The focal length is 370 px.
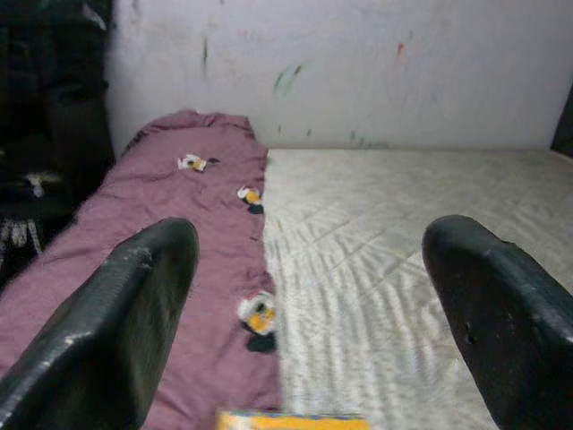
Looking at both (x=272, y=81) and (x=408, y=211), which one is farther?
(x=272, y=81)

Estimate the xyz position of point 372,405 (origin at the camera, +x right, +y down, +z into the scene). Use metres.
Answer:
(0.112, 0.254, 0.487)

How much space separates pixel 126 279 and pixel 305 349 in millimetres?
541

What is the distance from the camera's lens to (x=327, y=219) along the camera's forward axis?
933 mm

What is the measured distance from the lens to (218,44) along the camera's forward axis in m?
1.280

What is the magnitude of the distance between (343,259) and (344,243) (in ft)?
0.217

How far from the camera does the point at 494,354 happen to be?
71 mm

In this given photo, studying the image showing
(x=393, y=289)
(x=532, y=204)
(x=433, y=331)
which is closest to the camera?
(x=433, y=331)

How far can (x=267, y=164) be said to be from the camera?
50.32 inches

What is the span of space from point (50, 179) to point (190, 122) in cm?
47.9

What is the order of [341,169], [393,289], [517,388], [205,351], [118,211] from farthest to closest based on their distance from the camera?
[341,169], [118,211], [393,289], [205,351], [517,388]

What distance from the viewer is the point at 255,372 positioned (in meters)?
0.506

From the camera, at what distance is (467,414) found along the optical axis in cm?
47.8

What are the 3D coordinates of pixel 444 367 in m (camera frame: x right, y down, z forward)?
(0.233, 0.226, 0.542)

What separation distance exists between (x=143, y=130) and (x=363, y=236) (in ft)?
2.950

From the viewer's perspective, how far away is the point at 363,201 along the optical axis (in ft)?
3.393

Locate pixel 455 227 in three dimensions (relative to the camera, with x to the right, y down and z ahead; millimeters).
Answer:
(41, 3, 90)

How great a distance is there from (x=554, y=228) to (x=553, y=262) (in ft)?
0.599

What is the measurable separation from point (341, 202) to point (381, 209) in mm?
113

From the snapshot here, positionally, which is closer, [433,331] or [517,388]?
[517,388]

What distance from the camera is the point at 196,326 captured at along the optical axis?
1.890 ft

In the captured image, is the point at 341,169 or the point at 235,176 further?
the point at 341,169

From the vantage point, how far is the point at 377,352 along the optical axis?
0.565m
